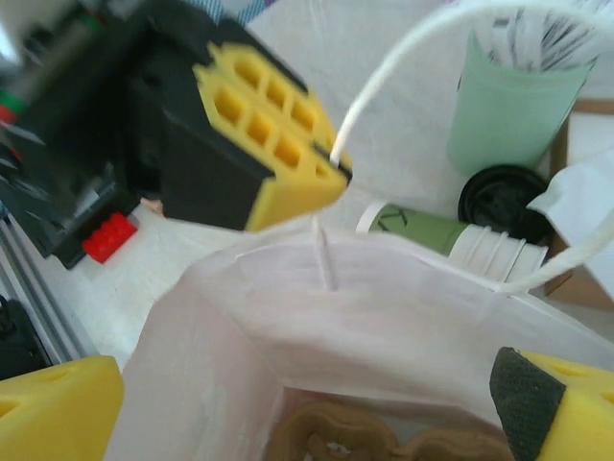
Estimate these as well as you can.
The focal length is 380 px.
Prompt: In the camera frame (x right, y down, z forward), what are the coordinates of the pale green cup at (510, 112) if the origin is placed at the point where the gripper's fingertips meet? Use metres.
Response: (0.186, -0.142, 0.244)

